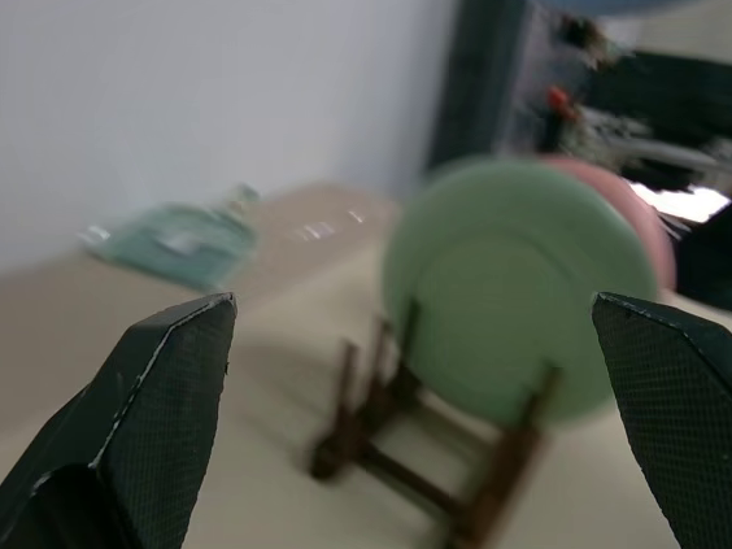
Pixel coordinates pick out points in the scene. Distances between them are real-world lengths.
distance from the spot at 715,325 to the spot at 92,221 is roughly 593 mm
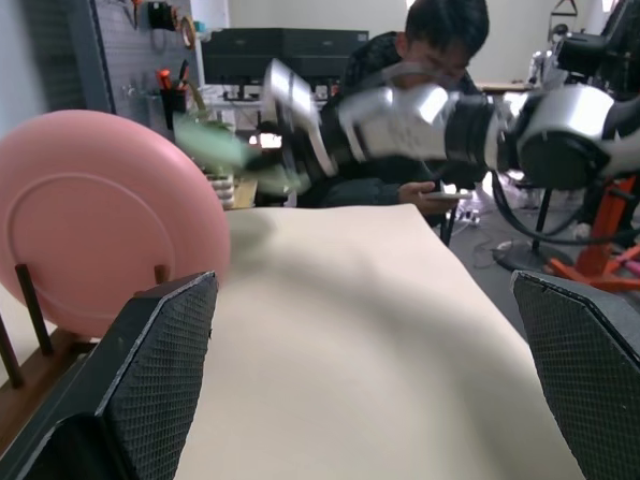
distance from the spot at 463,157 to the spot at 139,409 is roughly 391 mm
